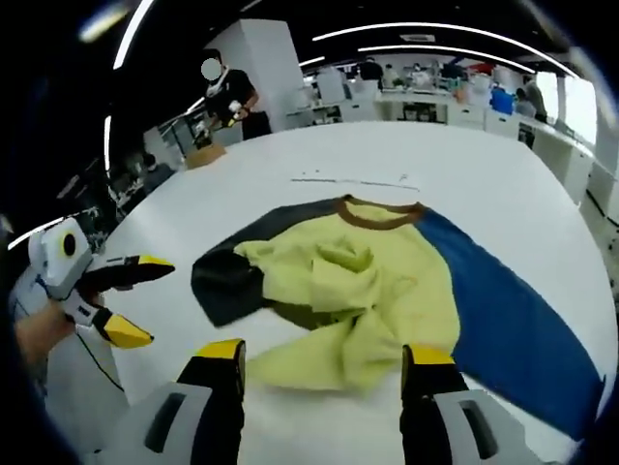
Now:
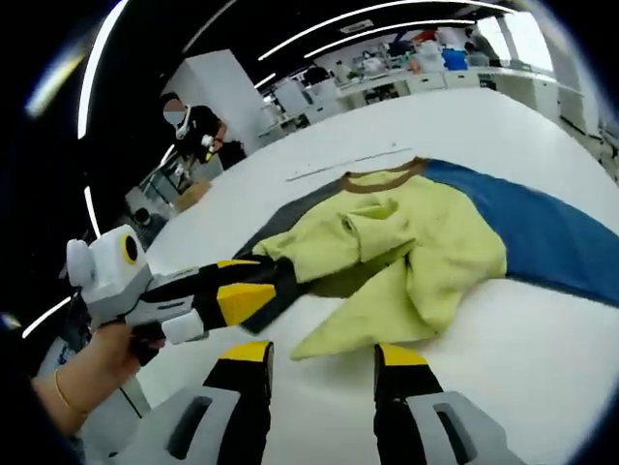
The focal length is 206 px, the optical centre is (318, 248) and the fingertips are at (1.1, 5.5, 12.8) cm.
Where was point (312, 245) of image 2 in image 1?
[284, 267]
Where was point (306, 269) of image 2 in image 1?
[271, 288]
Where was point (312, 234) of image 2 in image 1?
[287, 256]
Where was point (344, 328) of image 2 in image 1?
[280, 361]
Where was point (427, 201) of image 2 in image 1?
[408, 256]
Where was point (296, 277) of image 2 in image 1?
[262, 291]
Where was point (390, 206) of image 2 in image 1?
[364, 258]
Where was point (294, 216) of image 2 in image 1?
[283, 224]
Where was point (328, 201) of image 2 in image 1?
[319, 220]
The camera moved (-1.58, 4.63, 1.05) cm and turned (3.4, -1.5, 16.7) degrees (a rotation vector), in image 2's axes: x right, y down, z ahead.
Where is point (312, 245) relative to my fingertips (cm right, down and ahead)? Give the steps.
Match in image 1: (284, 267)
Lens distortion: small
With the camera's turn undone = (284, 267) rotated by (-3.4, 1.5, -16.7) degrees = (298, 287)
Parallax in y = 287 − 245 = 42 px
Pixels from centre = 287 − 248 = 39 px
Depth = (focal length × move down − pixels from centre × move ahead) ÷ parallax = (206 × 4.63 − 39 × 1.05) ÷ 42 = (953.78 − 40.95) ÷ 42 = 912.83 ÷ 42 = 21.7 cm
Right of the camera = (x − centre x) × depth ÷ focal length = (312 − 318) × 21.7 ÷ 206 = -0.6 cm
Down from the camera = (y − centre y) × depth ÷ focal length = (245 − 248) × 21.7 ÷ 206 = -0.3 cm
From the fingertips = (right, down, depth) − fingertips = (-0.6, -0.3, 21.7) − (1.1, 5.5, 12.8) = (-1.7, -5.8, 8.9) cm
If I closed now, would that point be between the fingertips? no
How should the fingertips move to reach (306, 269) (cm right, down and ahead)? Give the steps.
Match in image 1: (271, 288)
Lens distortion: small
With the camera's turn undone = (271, 288) rotated by (-3.4, 1.5, -16.7) degrees = (291, 312)
Parallax in y = 312 − 269 = 43 px
Pixels from centre = 312 − 248 = 64 px
Depth = (focal length × move down − pixels from centre × move ahead) ÷ parallax = (206 × 4.63 − 64 × 1.05) ÷ 43 = (953.78 − 67.2) ÷ 43 = 886.58 ÷ 43 = 20.6 cm
Right of the camera = (x − centre x) × depth ÷ focal length = (306 − 318) × 20.6 ÷ 206 = -1.2 cm
Down from the camera = (y − centre y) × depth ÷ focal length = (269 − 248) × 20.6 ÷ 206 = 2.1 cm
From the fingertips = (right, down, depth) − fingertips = (-1.2, 2.1, 20.6) − (1.1, 5.5, 12.8) = (-2.3, -3.4, 7.8) cm
If I closed now, would that point be between the fingertips? no
